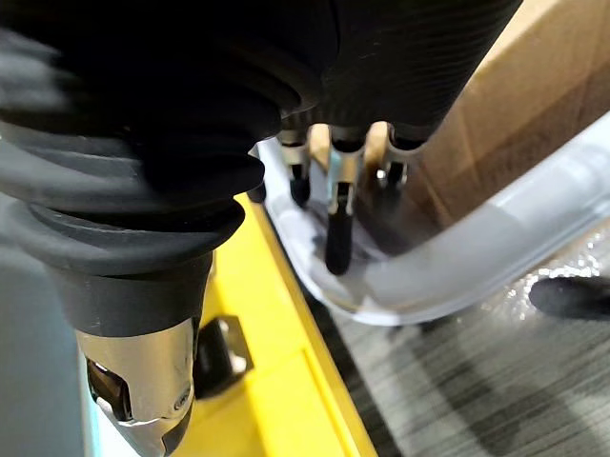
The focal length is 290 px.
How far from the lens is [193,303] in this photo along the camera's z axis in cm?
6.6

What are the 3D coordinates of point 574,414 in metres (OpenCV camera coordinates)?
(0.412, 0.263, 0.419)

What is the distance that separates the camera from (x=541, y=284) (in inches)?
18.89

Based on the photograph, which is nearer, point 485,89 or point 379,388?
point 485,89

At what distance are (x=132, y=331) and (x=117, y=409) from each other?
2.7cm

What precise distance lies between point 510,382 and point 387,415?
218 mm

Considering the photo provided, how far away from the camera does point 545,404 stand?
1.441 feet

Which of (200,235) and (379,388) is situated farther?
(379,388)

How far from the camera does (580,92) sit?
0.426ft

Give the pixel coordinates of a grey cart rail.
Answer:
[476,258]

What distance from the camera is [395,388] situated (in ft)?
1.797

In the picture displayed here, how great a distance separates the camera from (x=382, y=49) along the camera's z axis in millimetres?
66

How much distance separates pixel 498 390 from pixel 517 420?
0.153ft

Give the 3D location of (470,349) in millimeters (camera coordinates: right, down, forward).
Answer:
(301, 194, 503)

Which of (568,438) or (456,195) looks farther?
(568,438)

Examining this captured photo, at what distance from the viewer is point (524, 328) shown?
47.2 centimetres

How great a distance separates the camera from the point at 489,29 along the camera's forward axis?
64 millimetres

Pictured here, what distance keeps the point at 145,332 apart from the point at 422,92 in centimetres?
9.4
